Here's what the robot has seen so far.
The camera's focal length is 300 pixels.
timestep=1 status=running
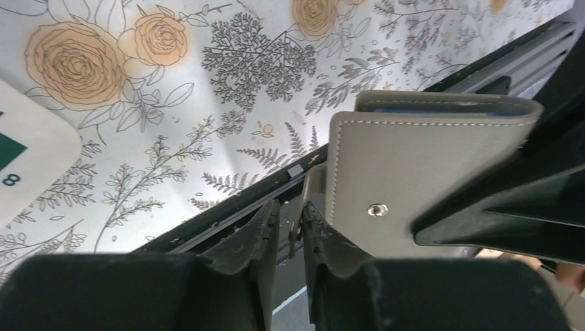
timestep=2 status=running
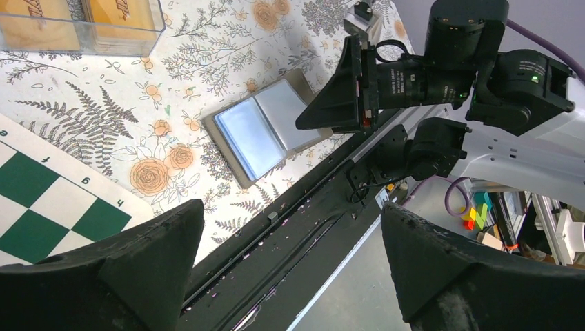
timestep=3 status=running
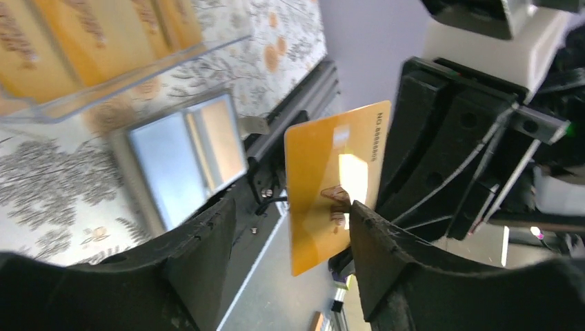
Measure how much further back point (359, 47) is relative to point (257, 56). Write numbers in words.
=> two hundred thirty-five millimetres
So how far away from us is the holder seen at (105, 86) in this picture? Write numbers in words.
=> two hundred ten millimetres
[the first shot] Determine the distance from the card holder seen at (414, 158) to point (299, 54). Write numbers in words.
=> one hundred twenty-six millimetres
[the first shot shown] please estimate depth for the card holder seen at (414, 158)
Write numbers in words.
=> one hundred twenty-three millimetres
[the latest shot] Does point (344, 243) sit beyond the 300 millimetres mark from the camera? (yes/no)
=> no
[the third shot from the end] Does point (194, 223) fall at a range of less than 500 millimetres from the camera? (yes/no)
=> yes
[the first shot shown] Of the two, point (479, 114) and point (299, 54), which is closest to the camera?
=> point (479, 114)
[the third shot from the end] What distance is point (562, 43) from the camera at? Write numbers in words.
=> four hundred eighty-eight millimetres
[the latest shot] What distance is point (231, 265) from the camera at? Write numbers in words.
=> three hundred sixty-one millimetres
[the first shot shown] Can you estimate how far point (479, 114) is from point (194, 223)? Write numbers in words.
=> one hundred eighty-nine millimetres
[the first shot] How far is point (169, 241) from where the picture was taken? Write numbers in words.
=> two hundred twelve millimetres
